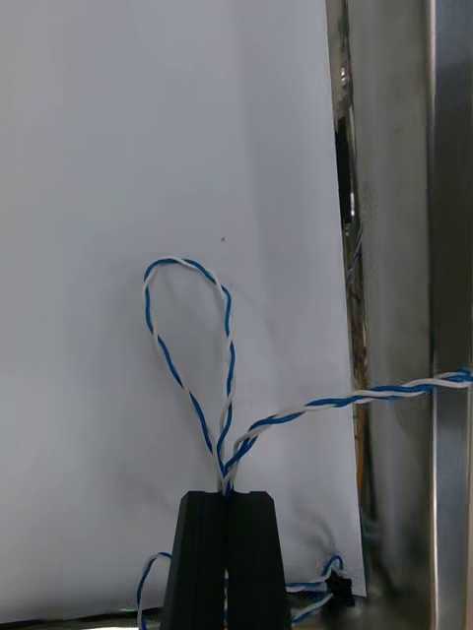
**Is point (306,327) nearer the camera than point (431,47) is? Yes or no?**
No

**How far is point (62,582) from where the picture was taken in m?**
0.154 metres

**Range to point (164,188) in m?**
0.116 metres

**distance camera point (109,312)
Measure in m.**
0.125 metres

